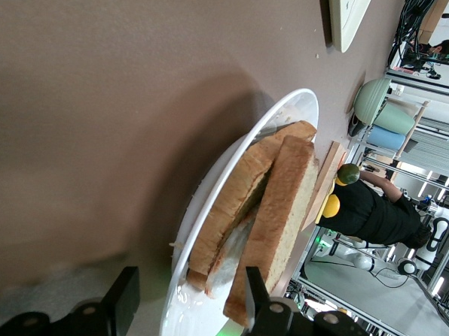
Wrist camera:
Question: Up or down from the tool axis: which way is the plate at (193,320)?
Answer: Down.

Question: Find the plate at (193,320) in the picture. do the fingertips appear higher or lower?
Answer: Higher.

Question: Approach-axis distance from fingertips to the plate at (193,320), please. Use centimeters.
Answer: Roughly 6.4 cm.

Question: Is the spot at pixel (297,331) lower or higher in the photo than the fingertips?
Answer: Lower.

